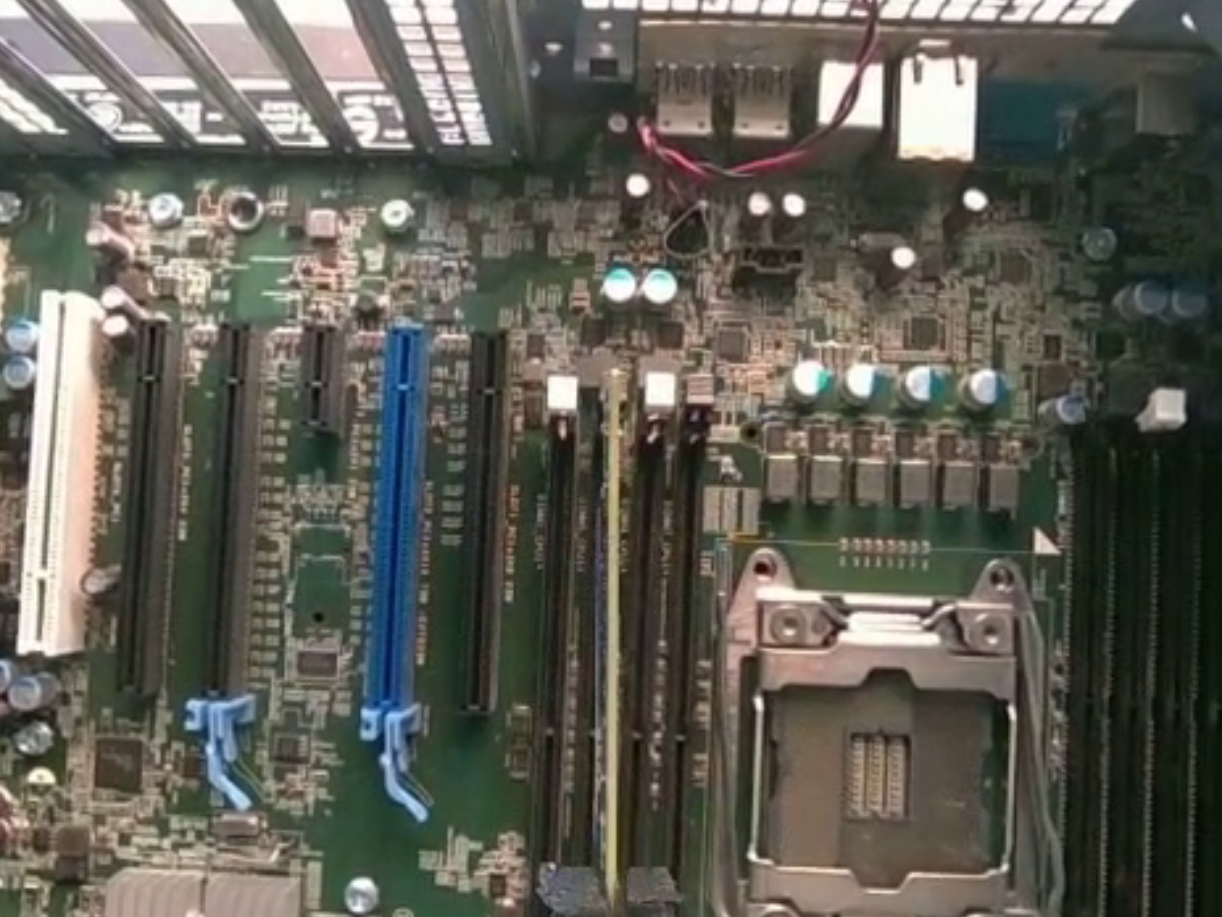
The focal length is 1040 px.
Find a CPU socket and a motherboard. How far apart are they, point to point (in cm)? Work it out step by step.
CPU socket: at (883, 823), depth ≈ 24.4 cm
Motherboard: at (443, 538), depth ≈ 25.4 cm
Gap across the image ≈ 12.4 cm
Depth gap = 25.4 − 24.4 = 1.0 cm
Distance = √(gap across the image² + depth gap²) = √(12.4² + 1.0²) = 12.4 cm
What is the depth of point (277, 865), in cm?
25.1
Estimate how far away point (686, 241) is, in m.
0.254
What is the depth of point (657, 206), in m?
0.256
